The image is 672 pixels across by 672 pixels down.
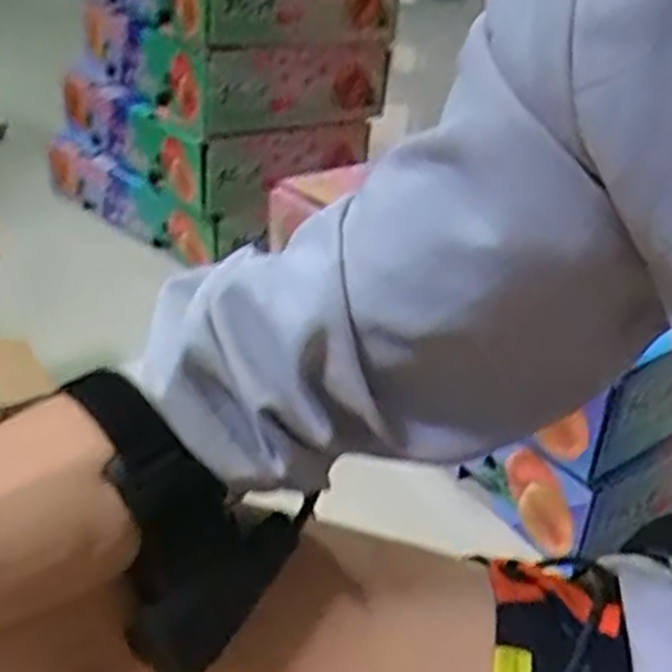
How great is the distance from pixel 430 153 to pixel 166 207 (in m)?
0.85

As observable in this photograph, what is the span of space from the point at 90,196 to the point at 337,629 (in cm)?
96.1

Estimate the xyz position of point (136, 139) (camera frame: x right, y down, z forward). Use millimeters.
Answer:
(-250, -247, 1028)

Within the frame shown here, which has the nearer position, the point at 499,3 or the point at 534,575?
the point at 499,3

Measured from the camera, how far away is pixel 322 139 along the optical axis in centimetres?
102.9

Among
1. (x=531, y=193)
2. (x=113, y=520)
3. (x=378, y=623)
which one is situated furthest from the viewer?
(x=378, y=623)

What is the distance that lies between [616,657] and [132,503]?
23.3 centimetres

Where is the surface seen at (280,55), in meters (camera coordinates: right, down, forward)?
(-0.064, -0.322, 0.941)

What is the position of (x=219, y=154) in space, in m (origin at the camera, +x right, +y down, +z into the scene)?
(-0.133, -0.209, 0.946)

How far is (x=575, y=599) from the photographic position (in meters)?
0.41

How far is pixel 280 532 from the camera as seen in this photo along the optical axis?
1.055 feet

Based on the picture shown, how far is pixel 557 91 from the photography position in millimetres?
236

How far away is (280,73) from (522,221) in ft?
2.48

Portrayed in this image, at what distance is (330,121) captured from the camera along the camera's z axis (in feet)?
3.36

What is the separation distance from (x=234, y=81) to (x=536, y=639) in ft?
2.38

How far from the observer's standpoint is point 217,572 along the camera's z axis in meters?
0.31

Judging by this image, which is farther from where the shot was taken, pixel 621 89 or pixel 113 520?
pixel 113 520

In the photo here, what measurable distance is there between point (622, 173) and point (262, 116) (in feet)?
2.51

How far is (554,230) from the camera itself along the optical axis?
257 millimetres

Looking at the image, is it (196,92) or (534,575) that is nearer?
(534,575)

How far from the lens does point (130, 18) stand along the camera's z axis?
1035mm

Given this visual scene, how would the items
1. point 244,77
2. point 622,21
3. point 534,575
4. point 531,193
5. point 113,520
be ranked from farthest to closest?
point 244,77 → point 534,575 → point 113,520 → point 531,193 → point 622,21

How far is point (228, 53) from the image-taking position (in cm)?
92.2
